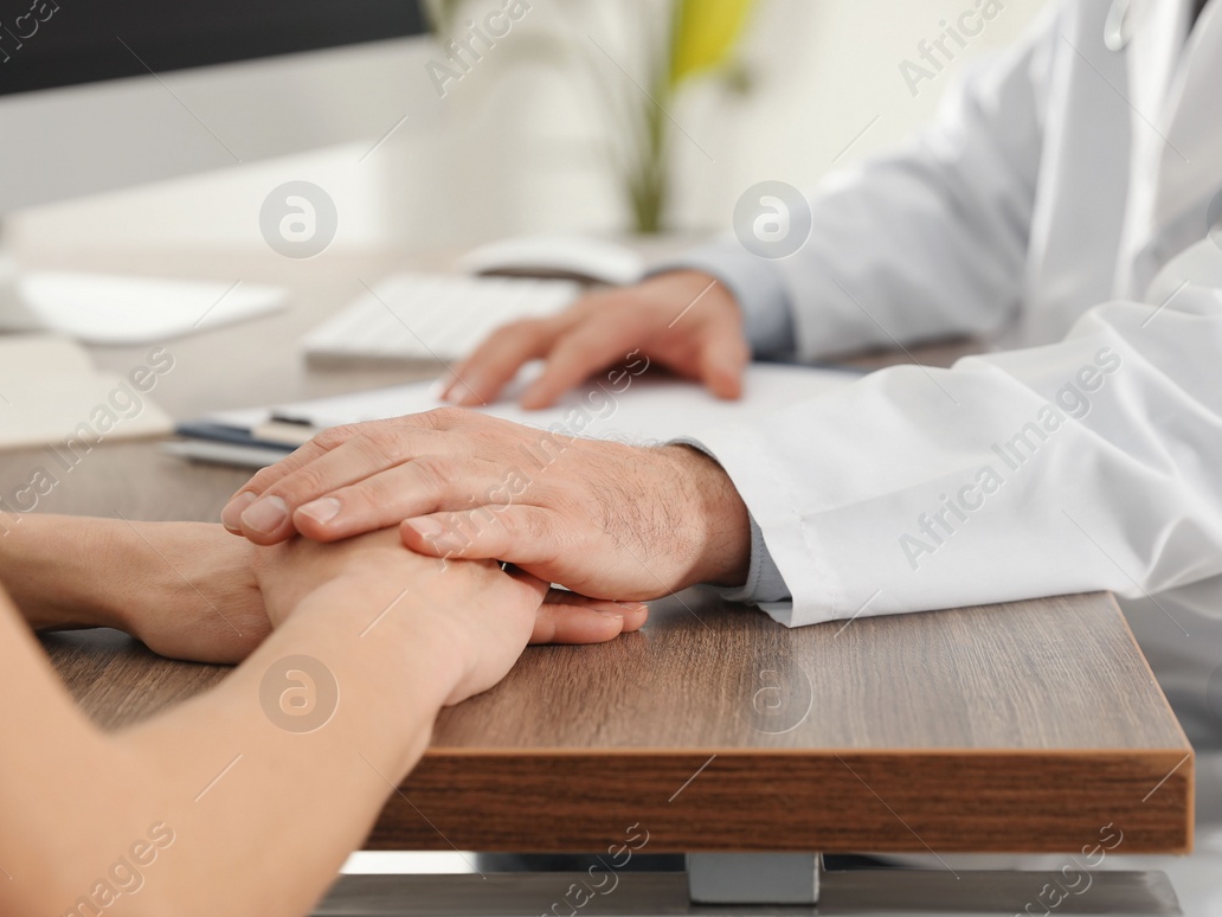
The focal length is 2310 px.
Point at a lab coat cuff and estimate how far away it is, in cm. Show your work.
Pixel: (769, 530)
Opposite edges: (728, 429), (806, 622)
Span in the image = √((806 − 728)² + (622 − 429)²) = 208 px
True span ≈ 8.4 cm
Depth = focal length × true span ÷ span in the image = 2310 × 8.4 ÷ 208 = 93.3 cm
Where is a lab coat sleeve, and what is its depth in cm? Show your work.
Pixel: (911, 228)
Opposite edges: (763, 353), (1054, 38)
Span in the image = √((1054 − 763)² + (353 − 38)²) = 429 px
True span ≈ 26.0 cm
Depth = focal length × true span ÷ span in the image = 2310 × 26.0 ÷ 429 = 140.0 cm
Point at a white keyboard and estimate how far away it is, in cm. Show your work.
Pixel: (431, 318)
Opposite edges: (300, 344), (580, 287)
Span in the image = √((580 − 300)² + (344 − 287)²) = 286 px
True span ≈ 16.7 cm
Depth = focal length × true span ÷ span in the image = 2310 × 16.7 ÷ 286 = 134.9 cm
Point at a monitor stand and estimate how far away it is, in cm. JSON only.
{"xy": [40, 296], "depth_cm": 146.2}
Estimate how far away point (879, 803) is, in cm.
82.3
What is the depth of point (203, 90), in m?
1.390
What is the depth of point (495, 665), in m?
0.877
